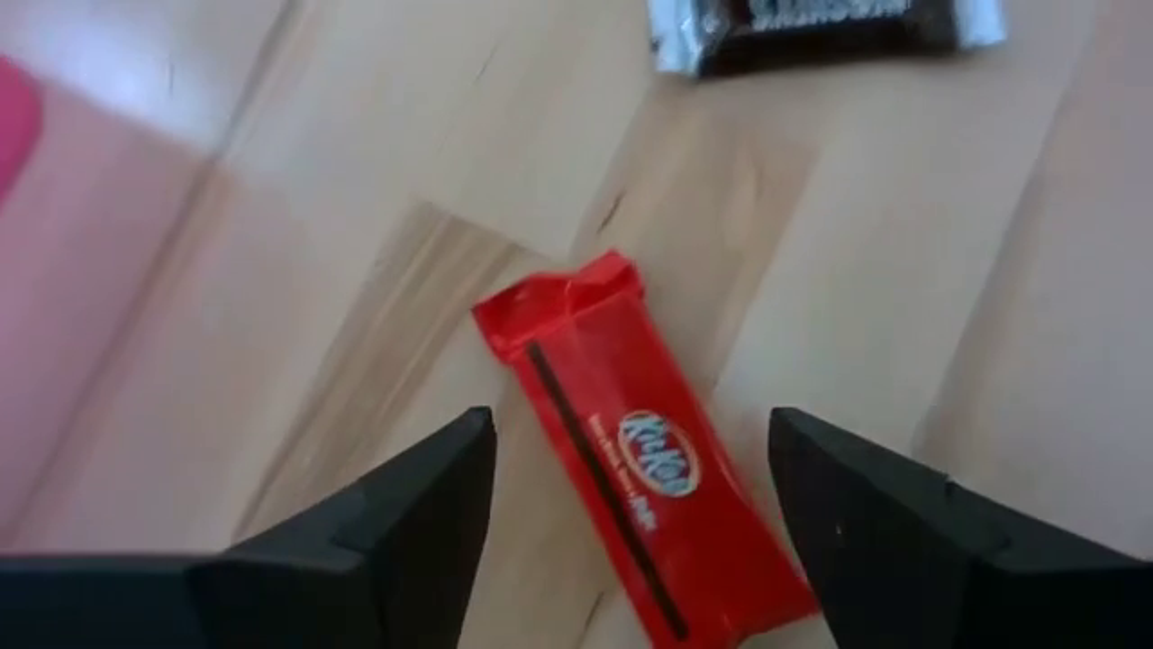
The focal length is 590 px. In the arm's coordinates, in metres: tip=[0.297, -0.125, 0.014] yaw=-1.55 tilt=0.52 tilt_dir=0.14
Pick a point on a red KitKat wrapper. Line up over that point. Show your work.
Red KitKat wrapper: pixel (714, 586)
Where the gripper would land: (634, 431)
Offset right in the picture ≈ 0.015 m
Offset up in the picture ≈ -0.030 m
Picture right, in the arm's axes = (cos(yaw), sin(yaw)) = (cos(-1.55), sin(-1.55)) = (0.021, -1.000)
Picture up, in the arm's axes = (-sin(yaw), cos(yaw)) = (1.000, 0.021)
Move = offset right × picture right + offset up × picture up = 0.015 × (0.021, -1.000) + (-0.030) × (1.000, 0.021) = (-0.030, -0.016) m
New position = tip + move = (0.297, -0.125) + (-0.030, -0.016) = (0.267, -0.141) m
Distance to move = √((-0.030)² + (-0.016)²) = 0.034 m
Already lined up (within 0.02 m)? 0.034 ≥ 0.02, so no
